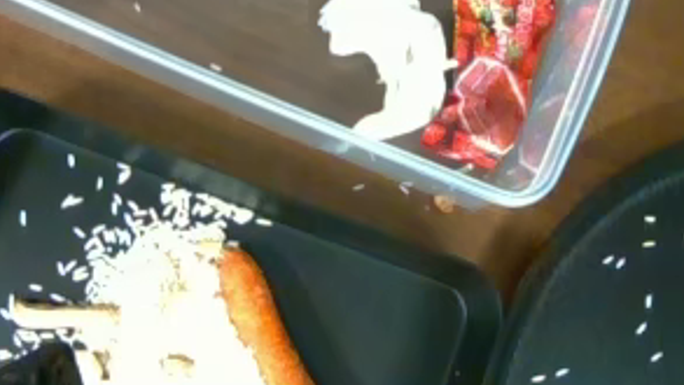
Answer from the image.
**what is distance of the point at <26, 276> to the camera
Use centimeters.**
I'd say 39.3 centimeters.

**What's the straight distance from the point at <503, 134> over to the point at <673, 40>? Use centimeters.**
13.1 centimeters or so.

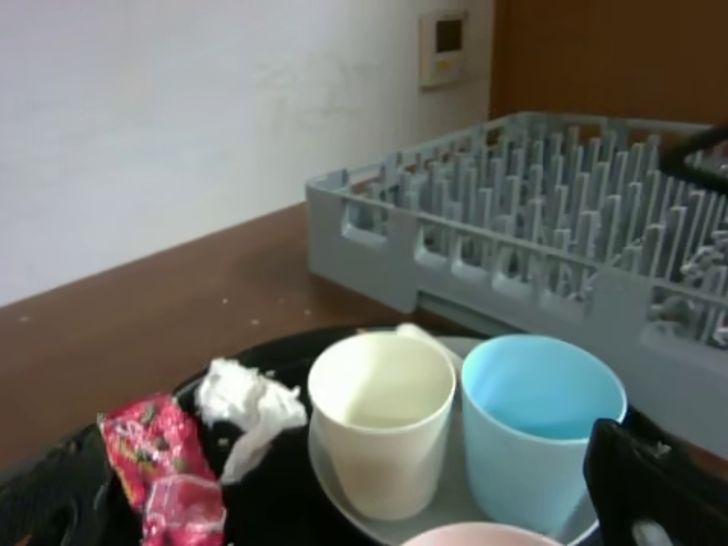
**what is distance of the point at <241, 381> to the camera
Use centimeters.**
I'd say 36.0 centimeters.

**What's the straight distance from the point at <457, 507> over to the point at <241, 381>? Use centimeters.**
17.2 centimeters or so.

